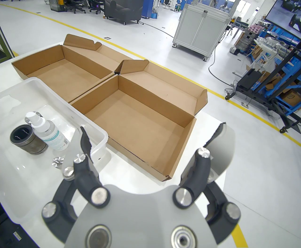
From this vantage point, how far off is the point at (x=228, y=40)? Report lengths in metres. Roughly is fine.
Depth: 4.17 m.
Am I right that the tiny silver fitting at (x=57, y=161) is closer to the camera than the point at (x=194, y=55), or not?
Yes.
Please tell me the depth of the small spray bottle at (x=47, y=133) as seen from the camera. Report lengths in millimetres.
Roughly 229 mm.
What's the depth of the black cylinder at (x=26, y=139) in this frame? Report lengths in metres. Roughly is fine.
I'd estimate 0.23 m.
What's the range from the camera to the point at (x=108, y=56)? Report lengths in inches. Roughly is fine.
25 in.
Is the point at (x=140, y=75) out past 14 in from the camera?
Yes.
